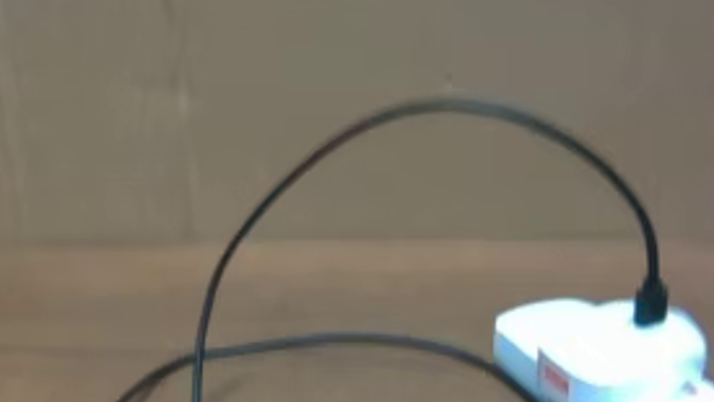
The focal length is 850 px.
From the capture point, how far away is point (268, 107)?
2.058 feet

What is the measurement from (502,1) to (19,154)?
380mm

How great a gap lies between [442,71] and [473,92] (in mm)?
26

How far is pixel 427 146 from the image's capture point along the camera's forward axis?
2.068 feet

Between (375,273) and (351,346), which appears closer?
(351,346)

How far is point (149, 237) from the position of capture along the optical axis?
26.47 inches

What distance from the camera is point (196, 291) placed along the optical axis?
0.583 metres

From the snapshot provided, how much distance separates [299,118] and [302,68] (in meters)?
0.036

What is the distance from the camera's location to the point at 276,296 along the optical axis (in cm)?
57.3

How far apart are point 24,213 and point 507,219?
0.384 meters

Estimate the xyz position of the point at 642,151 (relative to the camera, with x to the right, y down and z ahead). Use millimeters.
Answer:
(190, -32, 623)

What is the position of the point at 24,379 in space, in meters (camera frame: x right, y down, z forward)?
(-0.201, 0.109, 0.482)

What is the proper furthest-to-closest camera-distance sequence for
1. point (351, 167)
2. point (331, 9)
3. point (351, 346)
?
point (351, 167) > point (331, 9) > point (351, 346)

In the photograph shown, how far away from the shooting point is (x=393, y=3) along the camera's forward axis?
1.956ft

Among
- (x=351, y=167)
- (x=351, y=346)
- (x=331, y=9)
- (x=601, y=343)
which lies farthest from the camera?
(x=351, y=167)

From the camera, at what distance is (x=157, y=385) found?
0.476m

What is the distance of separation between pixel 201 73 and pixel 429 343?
262mm

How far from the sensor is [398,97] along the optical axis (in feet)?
2.030

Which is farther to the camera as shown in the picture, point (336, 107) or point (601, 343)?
point (336, 107)

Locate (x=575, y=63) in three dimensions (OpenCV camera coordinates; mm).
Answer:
(141, -90, 604)

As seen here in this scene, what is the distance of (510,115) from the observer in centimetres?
60.4

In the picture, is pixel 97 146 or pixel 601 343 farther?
pixel 97 146

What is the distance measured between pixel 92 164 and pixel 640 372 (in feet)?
1.418
